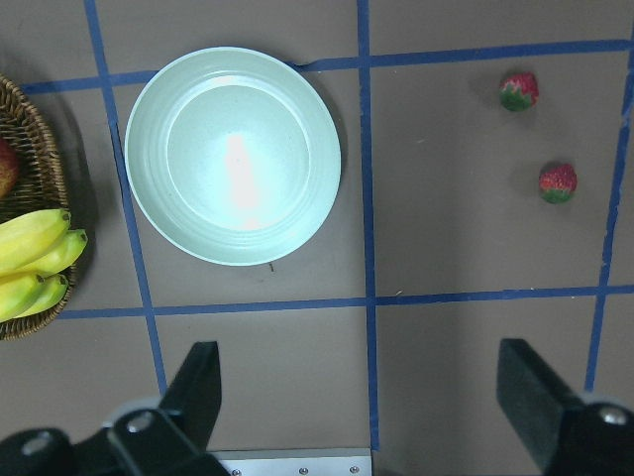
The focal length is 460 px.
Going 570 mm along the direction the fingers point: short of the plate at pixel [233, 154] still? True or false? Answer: false
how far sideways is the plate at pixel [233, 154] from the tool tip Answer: 4.1 in left
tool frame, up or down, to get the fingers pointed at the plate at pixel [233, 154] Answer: up
